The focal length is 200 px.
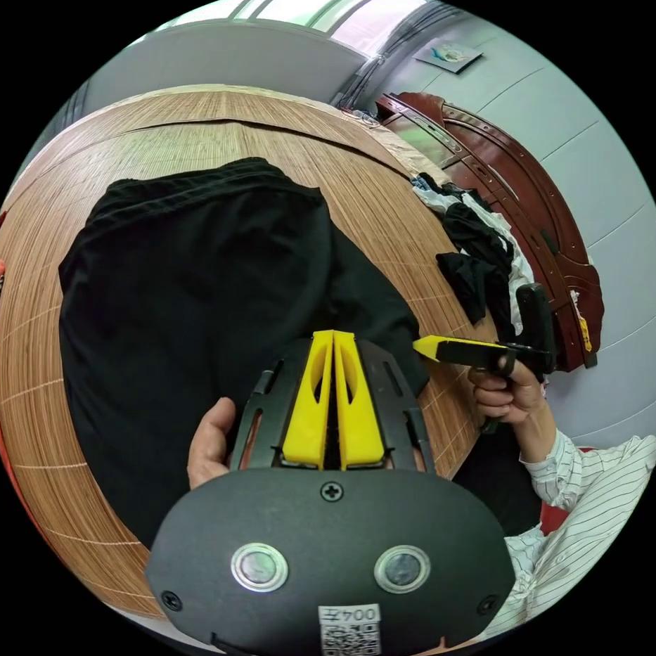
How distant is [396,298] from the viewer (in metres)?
0.316

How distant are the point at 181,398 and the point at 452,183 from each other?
1781mm

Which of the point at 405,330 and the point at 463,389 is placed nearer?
the point at 405,330

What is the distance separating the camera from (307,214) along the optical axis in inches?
10.69

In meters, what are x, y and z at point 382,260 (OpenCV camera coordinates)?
(0.113, -0.143, 0.396)

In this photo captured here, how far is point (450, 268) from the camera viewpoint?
1.643ft

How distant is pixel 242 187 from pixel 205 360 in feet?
0.703

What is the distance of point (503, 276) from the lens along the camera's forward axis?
57.1cm

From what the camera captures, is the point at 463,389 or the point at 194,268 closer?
the point at 194,268

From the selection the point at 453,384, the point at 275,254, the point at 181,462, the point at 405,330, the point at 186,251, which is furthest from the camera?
the point at 453,384

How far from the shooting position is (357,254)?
0.335m

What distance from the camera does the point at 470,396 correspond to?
37.5 centimetres

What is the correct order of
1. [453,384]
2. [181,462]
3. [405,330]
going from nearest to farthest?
[181,462], [405,330], [453,384]

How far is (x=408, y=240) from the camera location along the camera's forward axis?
501 mm

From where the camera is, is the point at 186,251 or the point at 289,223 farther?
the point at 289,223

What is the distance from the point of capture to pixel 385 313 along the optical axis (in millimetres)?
292

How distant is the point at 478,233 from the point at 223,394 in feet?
3.359

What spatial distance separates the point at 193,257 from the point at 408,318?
0.304 meters

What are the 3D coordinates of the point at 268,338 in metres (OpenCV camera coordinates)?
(-0.063, 0.011, 0.207)

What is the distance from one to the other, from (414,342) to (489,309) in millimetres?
634

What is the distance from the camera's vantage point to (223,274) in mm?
197

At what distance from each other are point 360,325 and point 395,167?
43.20 inches

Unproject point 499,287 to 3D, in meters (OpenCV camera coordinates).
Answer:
(0.663, -0.164, 0.587)
